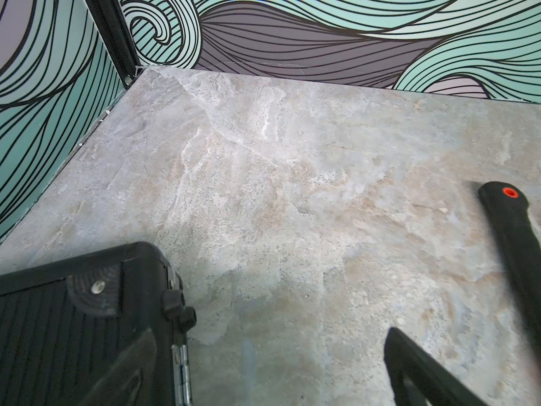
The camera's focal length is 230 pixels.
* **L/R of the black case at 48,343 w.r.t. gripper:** left
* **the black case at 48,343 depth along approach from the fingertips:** 0.6 cm
